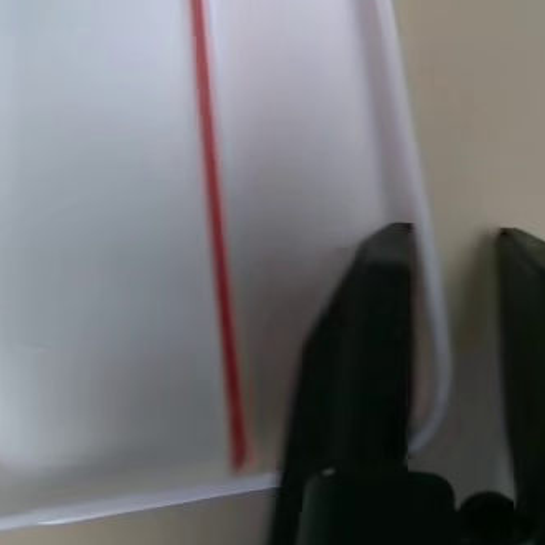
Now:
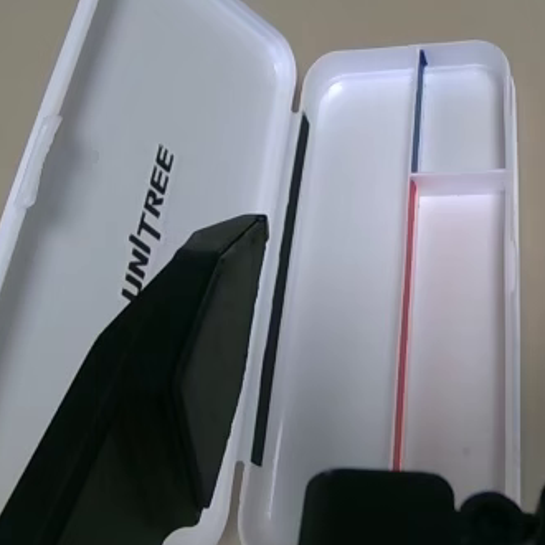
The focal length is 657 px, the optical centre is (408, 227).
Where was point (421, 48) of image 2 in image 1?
out of view
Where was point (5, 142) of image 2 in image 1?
out of view
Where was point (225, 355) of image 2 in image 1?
on the gripper
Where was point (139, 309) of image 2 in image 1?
on the gripper
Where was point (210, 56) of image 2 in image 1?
out of view
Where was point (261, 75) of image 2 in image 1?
out of view
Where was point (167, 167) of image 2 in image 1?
out of view
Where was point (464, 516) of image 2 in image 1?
on the gripper
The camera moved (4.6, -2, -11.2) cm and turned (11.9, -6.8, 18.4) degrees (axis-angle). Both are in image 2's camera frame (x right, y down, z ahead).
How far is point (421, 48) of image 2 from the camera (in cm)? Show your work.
Match in image 1: out of view, so can't triangulate
Depth by eye ≈ 27.3 cm
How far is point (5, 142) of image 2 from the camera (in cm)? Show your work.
Match in image 1: out of view, so can't triangulate
Depth by eye ≈ 31.2 cm
